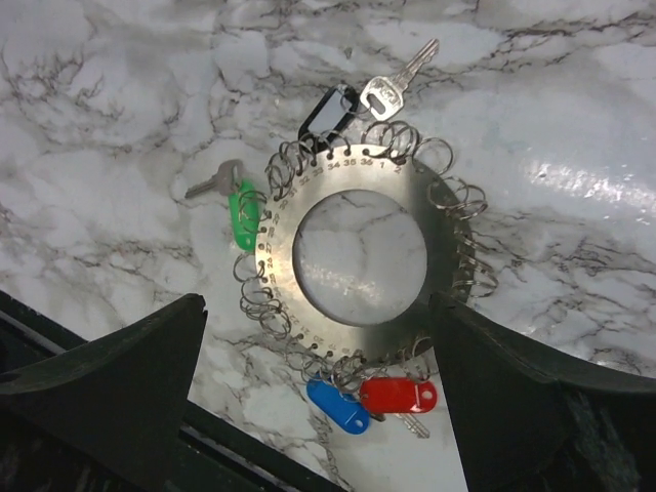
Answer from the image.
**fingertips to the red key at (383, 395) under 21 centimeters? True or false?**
true

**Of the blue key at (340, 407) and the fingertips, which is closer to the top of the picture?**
the fingertips

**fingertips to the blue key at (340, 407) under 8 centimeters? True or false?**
false

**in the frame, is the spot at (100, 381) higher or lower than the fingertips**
lower

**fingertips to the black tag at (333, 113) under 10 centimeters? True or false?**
false

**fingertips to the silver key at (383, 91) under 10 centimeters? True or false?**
false

